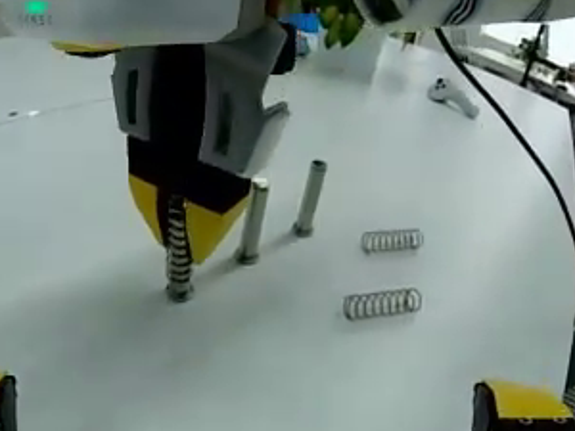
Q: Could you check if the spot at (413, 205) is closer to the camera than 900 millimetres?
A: yes
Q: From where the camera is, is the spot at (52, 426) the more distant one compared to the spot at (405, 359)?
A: no
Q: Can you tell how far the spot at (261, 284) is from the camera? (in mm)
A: 255 millimetres
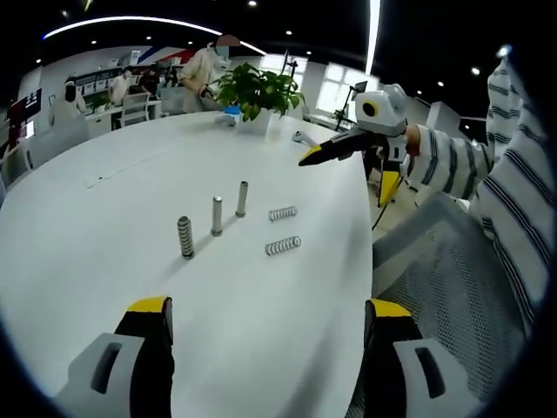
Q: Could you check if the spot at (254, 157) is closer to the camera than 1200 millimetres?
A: yes
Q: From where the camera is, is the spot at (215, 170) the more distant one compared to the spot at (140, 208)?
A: yes
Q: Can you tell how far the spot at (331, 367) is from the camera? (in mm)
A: 132 millimetres
